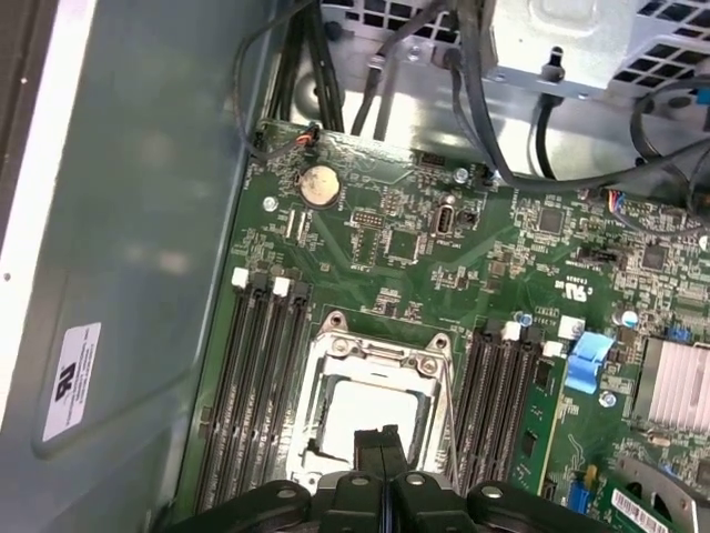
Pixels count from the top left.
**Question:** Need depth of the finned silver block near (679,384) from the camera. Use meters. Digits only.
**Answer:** 0.220

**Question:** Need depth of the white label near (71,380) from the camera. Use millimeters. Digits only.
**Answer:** 118

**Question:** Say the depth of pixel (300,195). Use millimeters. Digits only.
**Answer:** 229

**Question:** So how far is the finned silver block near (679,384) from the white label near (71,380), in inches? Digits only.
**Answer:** 10.4

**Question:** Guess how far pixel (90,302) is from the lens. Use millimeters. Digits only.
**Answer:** 119

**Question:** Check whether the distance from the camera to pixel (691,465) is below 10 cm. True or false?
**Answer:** False

